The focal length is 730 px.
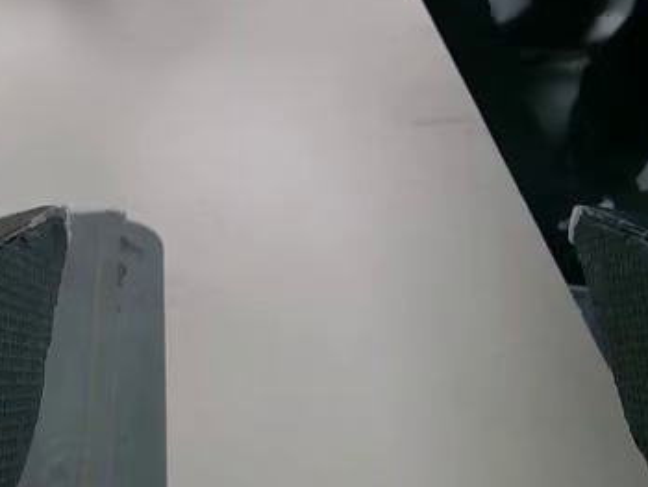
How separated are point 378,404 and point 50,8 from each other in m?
0.200

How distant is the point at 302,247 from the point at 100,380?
0.079 m

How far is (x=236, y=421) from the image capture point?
191 millimetres

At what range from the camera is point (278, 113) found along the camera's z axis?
0.253 meters

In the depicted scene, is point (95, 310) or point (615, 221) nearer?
point (615, 221)

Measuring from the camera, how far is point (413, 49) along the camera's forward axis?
27.9 cm

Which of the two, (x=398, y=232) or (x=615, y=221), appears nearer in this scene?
(x=615, y=221)

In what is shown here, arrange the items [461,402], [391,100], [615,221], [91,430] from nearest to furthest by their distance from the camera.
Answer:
[615,221] < [91,430] < [461,402] < [391,100]

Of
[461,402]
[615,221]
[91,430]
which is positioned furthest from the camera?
[461,402]

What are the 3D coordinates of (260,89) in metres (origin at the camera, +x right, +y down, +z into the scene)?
(-0.023, -0.055, 0.260)

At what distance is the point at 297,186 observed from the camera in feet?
0.775

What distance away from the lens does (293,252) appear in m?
0.221

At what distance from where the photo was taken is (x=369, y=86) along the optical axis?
0.869ft

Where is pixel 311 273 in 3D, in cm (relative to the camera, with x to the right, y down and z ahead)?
(-0.4, 0.9, 21.8)

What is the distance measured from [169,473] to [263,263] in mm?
65

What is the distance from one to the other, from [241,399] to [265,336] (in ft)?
0.063

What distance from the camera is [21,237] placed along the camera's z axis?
82mm

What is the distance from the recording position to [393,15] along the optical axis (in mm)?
288

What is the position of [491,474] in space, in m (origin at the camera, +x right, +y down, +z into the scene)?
(0.040, 0.056, 0.189)

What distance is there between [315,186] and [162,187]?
0.049m

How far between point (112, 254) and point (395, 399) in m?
0.082

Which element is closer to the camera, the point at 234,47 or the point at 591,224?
the point at 591,224

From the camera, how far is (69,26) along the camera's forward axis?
0.891 feet
